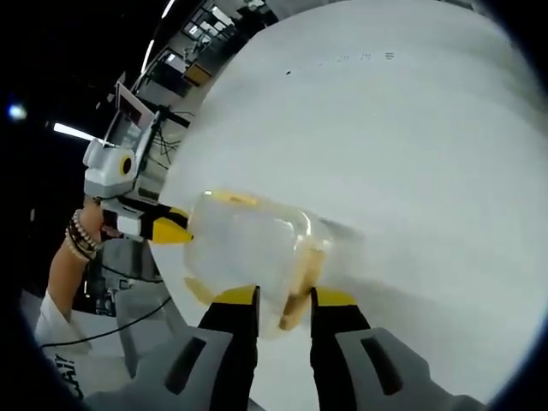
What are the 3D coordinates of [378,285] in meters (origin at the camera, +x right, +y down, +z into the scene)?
(0.091, 0.073, 0.141)

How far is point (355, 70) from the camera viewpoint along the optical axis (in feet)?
0.701

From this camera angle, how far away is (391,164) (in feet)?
0.527

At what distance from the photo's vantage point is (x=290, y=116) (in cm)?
26.9

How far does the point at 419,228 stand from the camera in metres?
0.131

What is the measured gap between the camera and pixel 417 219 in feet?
0.441

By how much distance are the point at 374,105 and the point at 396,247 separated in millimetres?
175

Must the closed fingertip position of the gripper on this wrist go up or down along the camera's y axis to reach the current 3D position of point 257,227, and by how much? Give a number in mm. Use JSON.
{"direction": "up", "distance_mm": 32}

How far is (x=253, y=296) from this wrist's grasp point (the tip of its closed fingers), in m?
0.045

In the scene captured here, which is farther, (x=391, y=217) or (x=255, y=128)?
(x=255, y=128)

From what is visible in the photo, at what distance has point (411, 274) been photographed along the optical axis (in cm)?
12.5

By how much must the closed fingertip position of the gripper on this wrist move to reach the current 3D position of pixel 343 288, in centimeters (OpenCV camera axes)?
(5.1, 2.5, 3.2)

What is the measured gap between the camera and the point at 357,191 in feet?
0.584

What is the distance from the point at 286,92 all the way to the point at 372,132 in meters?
0.200

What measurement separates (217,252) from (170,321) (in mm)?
2561

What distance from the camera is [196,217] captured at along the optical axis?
0.226m

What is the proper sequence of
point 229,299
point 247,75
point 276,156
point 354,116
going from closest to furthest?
point 229,299, point 354,116, point 276,156, point 247,75

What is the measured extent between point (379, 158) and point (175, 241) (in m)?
0.249

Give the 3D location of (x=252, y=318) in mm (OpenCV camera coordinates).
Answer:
(-14, 51, 72)

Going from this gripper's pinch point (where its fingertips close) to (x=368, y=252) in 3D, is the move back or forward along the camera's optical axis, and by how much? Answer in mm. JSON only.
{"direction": "forward", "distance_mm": 29}

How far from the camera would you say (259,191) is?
26.2cm

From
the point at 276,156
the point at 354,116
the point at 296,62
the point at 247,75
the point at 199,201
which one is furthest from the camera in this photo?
the point at 247,75

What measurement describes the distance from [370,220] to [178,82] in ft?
20.680

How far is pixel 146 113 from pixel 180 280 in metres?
0.624

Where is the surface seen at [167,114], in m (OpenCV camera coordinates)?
(-0.544, -0.448, 0.655)

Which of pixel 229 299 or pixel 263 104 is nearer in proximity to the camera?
pixel 229 299

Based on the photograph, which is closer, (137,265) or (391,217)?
(391,217)
